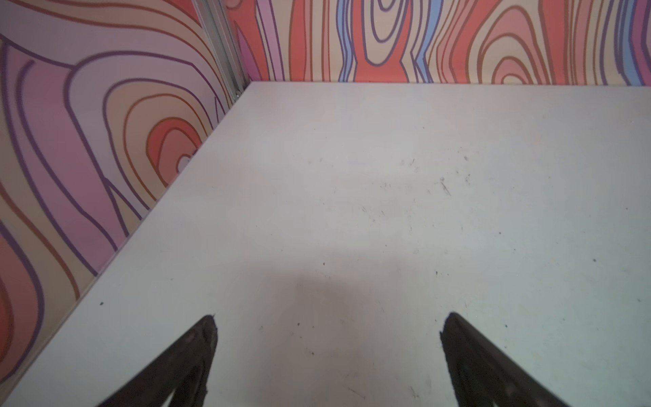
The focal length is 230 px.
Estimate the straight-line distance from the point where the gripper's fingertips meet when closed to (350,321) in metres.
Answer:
0.081

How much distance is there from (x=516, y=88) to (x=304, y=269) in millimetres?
381

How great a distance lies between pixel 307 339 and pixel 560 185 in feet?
0.889

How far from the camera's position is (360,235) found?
0.682 ft

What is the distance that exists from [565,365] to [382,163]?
0.200 m

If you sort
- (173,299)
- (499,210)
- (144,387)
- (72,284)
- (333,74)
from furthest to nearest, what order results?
(333,74) → (72,284) → (499,210) → (173,299) → (144,387)

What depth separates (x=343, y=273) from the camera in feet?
0.619

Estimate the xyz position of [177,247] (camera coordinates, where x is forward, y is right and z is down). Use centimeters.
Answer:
(21.9, -14.4, 4.2)

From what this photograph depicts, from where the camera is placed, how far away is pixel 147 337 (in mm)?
173

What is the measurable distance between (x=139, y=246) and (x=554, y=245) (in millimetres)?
373

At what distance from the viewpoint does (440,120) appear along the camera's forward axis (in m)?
0.299

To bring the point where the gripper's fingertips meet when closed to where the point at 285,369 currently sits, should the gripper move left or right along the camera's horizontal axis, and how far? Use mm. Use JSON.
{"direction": "left", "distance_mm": 27}

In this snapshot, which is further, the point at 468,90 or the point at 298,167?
the point at 468,90

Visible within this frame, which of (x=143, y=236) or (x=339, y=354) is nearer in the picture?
(x=339, y=354)

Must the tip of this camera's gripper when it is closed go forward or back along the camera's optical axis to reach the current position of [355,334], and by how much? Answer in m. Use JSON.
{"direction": "forward", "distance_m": 0.068}

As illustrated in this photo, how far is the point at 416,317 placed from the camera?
0.164 m

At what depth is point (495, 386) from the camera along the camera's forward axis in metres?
0.062

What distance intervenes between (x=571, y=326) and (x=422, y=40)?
0.374 m

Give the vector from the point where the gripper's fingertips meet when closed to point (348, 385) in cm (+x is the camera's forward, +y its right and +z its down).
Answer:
(5.1, 1.4, 6.0)

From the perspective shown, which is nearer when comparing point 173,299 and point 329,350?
point 329,350

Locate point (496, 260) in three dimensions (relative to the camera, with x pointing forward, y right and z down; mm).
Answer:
(183, 136, 45)

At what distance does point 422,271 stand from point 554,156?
203mm

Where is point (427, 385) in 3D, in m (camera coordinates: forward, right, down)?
(0.141, 0.062, 0.108)

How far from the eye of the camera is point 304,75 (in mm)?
430

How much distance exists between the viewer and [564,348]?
146mm

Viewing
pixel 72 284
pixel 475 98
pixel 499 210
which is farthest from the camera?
pixel 475 98

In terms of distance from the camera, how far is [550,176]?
228 millimetres
